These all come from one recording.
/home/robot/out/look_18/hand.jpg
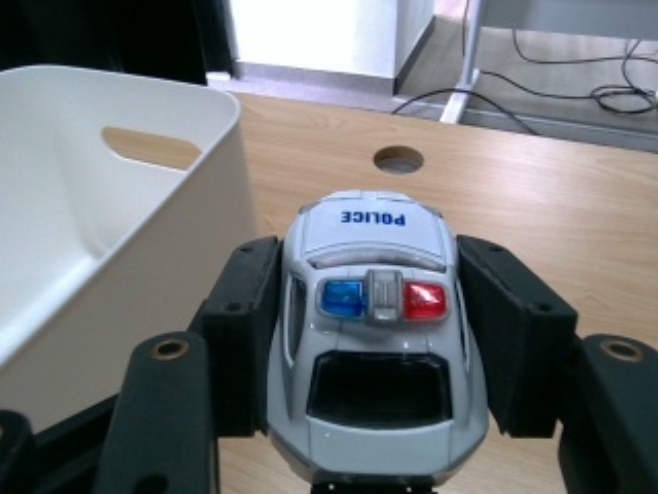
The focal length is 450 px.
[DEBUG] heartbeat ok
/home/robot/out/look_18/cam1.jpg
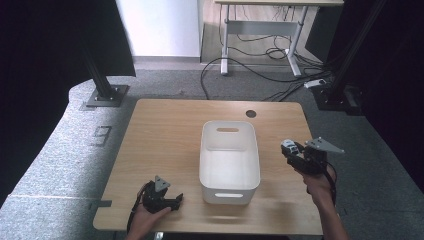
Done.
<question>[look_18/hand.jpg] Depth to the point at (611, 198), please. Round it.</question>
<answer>15 in or so.</answer>
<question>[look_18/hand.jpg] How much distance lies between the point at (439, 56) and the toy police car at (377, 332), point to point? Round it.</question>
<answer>Approximately 91 in.</answer>
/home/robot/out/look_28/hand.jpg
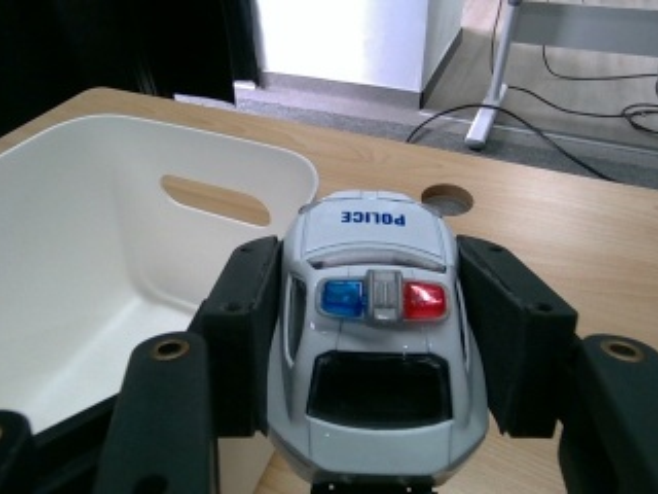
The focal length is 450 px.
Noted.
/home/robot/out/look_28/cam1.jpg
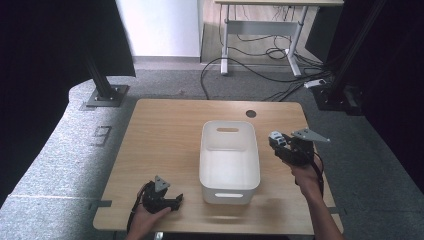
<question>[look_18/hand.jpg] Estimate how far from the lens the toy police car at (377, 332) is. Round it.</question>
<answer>About 3 in.</answer>
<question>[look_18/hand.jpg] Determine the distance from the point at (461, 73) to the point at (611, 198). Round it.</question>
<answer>Just about 71 in.</answer>
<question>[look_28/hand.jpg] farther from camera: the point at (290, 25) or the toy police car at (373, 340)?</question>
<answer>The farther one is the point at (290, 25).</answer>
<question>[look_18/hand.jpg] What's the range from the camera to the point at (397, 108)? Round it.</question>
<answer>71 in.</answer>
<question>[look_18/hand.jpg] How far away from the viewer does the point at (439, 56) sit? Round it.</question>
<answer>Depth: 84 in.</answer>
